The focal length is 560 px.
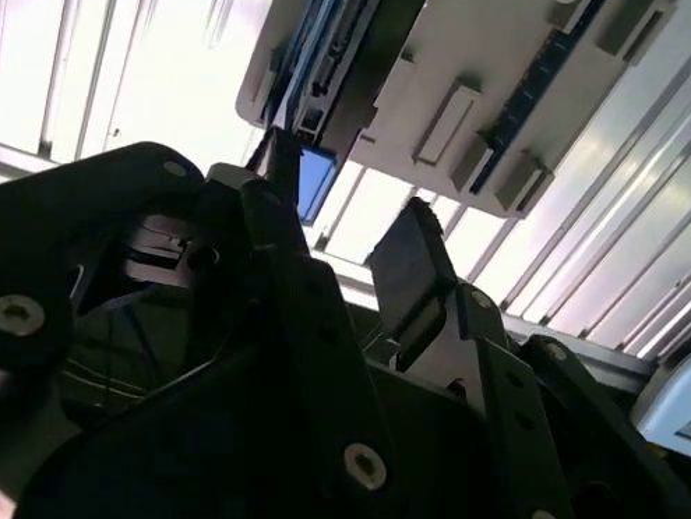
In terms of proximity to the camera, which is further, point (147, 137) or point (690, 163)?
point (690, 163)

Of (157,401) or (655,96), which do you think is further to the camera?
(655,96)

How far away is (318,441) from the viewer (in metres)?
0.067

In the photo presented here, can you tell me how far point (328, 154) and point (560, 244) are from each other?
0.926ft

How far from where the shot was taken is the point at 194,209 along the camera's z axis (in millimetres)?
106

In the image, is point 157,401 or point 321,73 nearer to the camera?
point 157,401

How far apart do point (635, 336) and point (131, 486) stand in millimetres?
502

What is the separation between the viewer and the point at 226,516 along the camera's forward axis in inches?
2.50

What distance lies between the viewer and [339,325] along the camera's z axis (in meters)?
0.088

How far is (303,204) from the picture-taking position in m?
0.201

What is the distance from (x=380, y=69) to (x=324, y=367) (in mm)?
128

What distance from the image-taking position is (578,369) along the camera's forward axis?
12.1 cm

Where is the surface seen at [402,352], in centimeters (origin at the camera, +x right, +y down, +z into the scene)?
(1.3, 2.1, 13.1)

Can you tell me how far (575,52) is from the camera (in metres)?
0.327

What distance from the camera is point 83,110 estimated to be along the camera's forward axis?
0.335 metres

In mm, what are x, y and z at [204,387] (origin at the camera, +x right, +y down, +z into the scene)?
(-20, 18, 77)

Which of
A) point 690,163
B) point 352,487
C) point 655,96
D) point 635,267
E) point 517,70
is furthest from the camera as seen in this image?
point 635,267

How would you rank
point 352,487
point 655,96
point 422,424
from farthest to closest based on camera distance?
1. point 655,96
2. point 422,424
3. point 352,487

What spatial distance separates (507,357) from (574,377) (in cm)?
2.2

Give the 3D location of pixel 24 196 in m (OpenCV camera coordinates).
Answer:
(-0.050, -0.010, 0.082)

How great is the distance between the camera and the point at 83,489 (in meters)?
0.058

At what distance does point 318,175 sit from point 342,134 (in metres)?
0.016

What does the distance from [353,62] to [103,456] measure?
14.7cm
